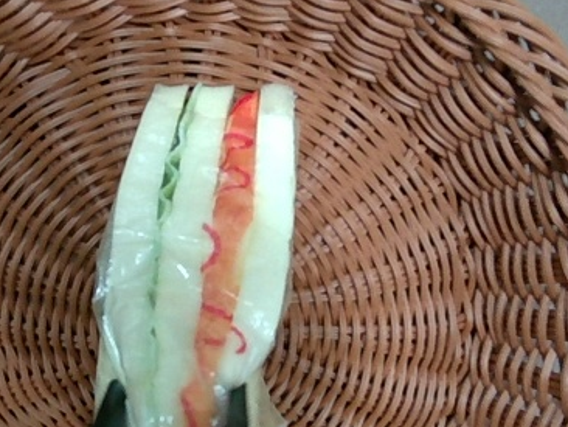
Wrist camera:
Query: Along the optical axis, what's the offset from the sandwich @ (202,291) to the spot at pixel (314,207)? Answer in cm. Return JSON.
Result: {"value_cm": 7.1}
Query: Is the spot at pixel (86,162) at less than 30 cm from the camera? Return JSON.
Result: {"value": true}
Query: Checking: how far is the spot at pixel (259,177) from my camera right now? Answer in cm. Return JSON.
Result: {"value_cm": 17.2}
Query: Between the spot at pixel (138,135) and the spot at pixel (199,281), what's closest to the camera? Return JSON.
Result: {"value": "spot at pixel (199,281)"}
Query: If I drew a straight line from the spot at pixel (259,177) to the sandwich @ (202,291), how long would it be? Answer in cm. Return JSON.
Result: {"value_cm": 3.8}
